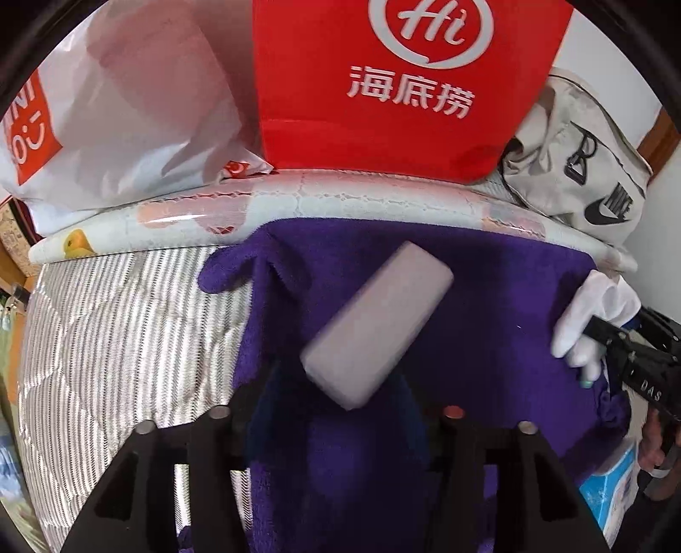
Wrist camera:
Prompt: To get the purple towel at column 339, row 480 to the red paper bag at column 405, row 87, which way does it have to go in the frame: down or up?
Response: up

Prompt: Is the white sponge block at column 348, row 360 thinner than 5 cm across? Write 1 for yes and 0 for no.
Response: 1

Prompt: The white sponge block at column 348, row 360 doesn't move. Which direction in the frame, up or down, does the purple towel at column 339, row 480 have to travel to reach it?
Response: up

